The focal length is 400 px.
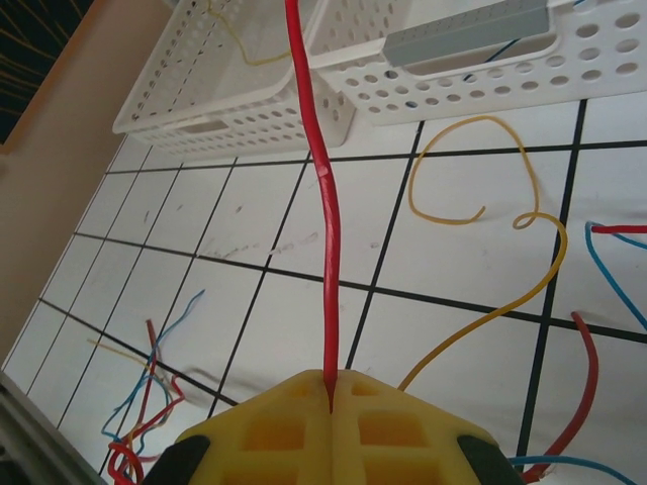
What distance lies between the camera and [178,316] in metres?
0.356

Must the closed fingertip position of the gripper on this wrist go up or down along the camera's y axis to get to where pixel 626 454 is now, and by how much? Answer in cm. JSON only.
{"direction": "down", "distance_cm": 4.8}

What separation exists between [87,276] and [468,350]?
46.5 centimetres

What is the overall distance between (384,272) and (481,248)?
2.39 inches

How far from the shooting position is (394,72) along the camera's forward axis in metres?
0.246

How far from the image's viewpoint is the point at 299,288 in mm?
290

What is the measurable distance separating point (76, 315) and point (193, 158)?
9.18 inches

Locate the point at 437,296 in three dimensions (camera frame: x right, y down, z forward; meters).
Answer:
(0.066, 0.029, 0.229)

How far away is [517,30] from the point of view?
180mm

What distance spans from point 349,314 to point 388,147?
0.129 meters

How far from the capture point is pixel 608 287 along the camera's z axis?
18.4 centimetres

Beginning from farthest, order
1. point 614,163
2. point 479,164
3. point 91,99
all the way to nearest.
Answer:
point 91,99
point 479,164
point 614,163

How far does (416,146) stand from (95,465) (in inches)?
14.59

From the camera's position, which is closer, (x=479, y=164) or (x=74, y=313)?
(x=479, y=164)

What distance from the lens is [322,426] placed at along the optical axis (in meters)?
0.066

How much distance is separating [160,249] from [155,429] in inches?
7.20

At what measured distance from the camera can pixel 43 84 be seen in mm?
594

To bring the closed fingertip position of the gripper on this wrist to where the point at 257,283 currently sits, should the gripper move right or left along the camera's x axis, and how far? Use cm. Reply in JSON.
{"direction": "left", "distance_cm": 5.4}

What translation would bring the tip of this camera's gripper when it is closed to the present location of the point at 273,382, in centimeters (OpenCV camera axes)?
(-3.6, 5.7, 17.6)

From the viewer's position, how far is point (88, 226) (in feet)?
1.810

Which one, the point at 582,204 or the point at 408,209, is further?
the point at 408,209

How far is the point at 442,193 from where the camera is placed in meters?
0.255

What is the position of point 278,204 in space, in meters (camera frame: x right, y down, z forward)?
(-0.038, -0.036, 0.342)

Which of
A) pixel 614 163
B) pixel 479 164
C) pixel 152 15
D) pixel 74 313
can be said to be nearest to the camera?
pixel 614 163

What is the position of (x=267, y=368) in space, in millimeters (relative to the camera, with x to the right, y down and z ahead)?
(-39, 84, 276)

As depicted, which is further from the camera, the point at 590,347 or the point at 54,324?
the point at 54,324

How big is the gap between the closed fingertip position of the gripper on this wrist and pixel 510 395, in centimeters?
13.4
